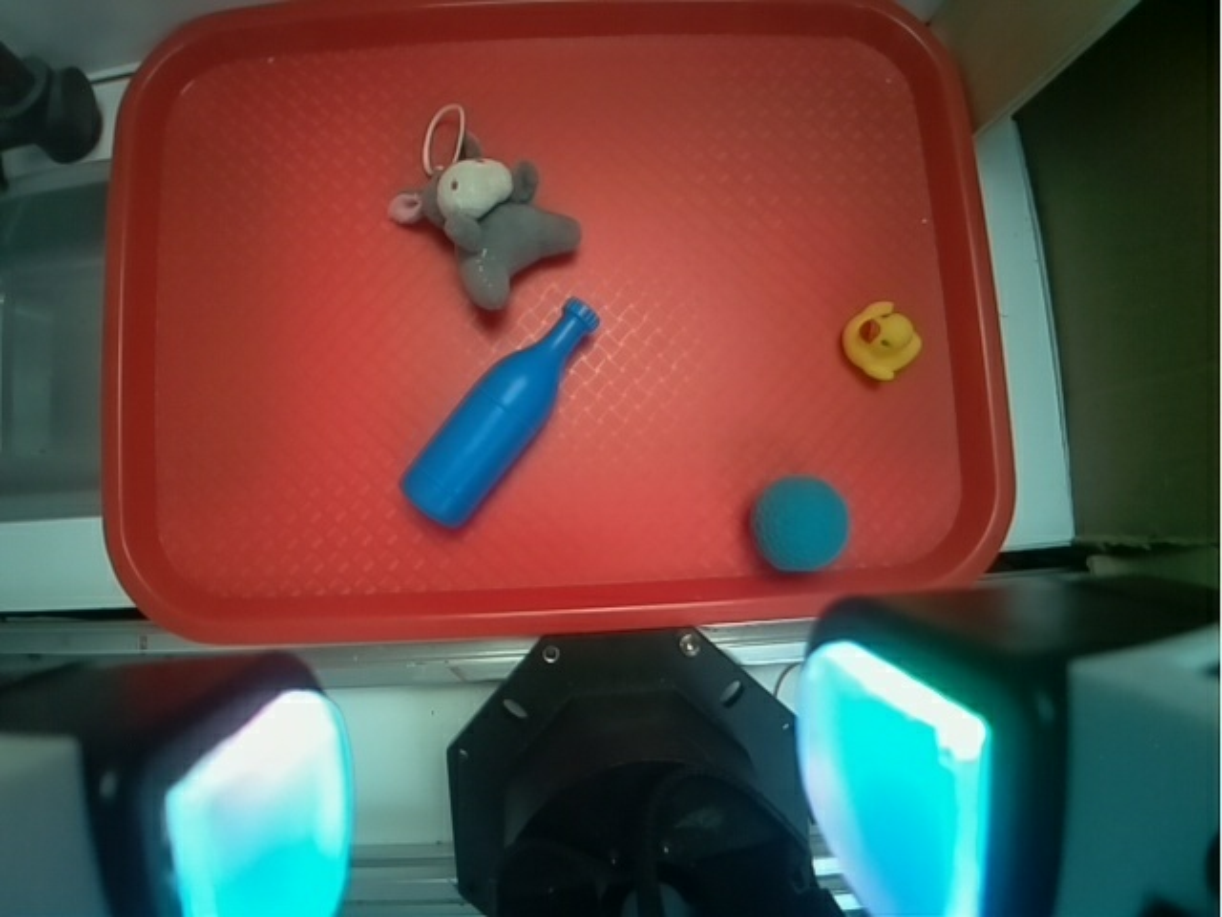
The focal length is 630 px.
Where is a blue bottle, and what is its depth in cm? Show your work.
Position in the image: (503, 411)
Endpoints: (422, 512), (589, 306)
Size in the image = √((589 − 422)² + (512 − 306)²) = 265 px
Real size ≈ 11.0 cm
Distance = focal length × real size ÷ size in the image = 630 × 11.0 ÷ 265 = 26.2 cm
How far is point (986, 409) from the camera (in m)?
0.275
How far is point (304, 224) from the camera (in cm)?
28.7
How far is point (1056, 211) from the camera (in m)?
0.290
